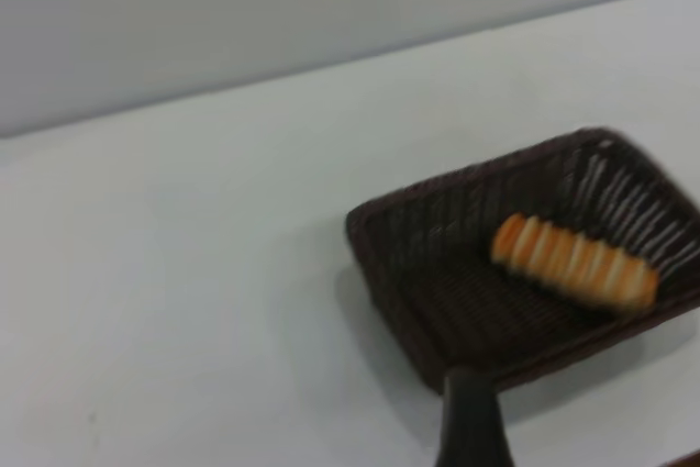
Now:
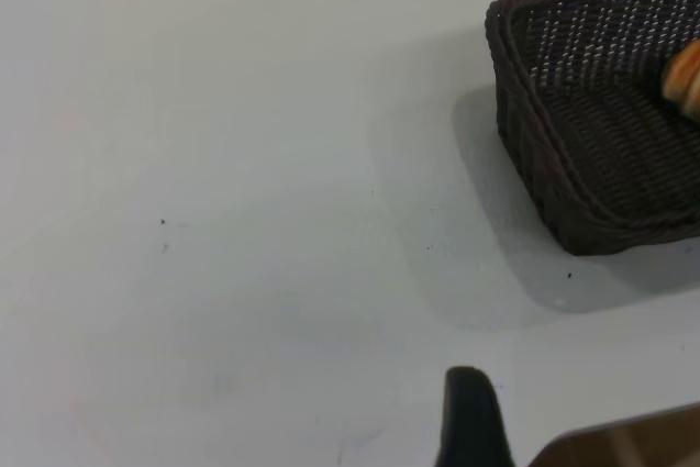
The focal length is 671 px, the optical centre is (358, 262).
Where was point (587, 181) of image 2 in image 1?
[445, 335]
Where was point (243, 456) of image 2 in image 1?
out of view
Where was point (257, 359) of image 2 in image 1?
out of view
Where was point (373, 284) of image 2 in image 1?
[283, 446]
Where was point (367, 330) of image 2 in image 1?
out of view
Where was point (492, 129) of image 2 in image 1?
[368, 297]
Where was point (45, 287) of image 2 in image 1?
out of view
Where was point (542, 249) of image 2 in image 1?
[418, 396]
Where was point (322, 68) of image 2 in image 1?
[222, 260]
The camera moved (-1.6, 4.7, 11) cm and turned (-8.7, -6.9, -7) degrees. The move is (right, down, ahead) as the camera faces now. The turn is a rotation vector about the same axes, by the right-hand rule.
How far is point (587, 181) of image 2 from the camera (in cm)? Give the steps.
Same point in image 1: (445, 335)
Lens distortion: small
Corrected for the turn = (445, 335) rotated by (8.7, 6.9, 7) degrees = (524, 249)
Parallax in y = 249 - 181 = 68 px
Pixels from centre = 249 - 262 = -13 px
Depth = (focal length × move down - pixels from centre × move ahead) / parallax = (671 × 4.7 - (-13) × 11) / 68 = (3153.7 - (-143)) / 68 = 3296.7 / 68 = 48.5 cm
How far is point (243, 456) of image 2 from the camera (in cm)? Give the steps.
Same point in image 1: out of view, so can't triangulate
Depth ≈ 41.7 cm
